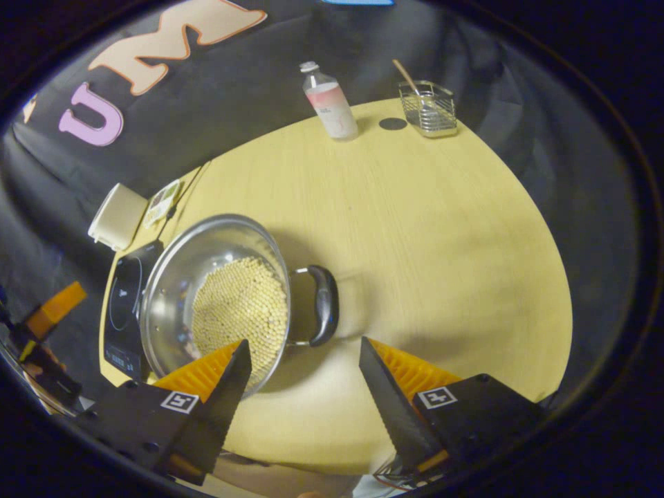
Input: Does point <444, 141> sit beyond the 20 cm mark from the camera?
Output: Yes
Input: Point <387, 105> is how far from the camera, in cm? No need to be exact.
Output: 40
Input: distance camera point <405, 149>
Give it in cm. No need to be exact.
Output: 32
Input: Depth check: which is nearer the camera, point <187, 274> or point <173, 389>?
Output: point <173, 389>
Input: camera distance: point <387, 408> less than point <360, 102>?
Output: Yes
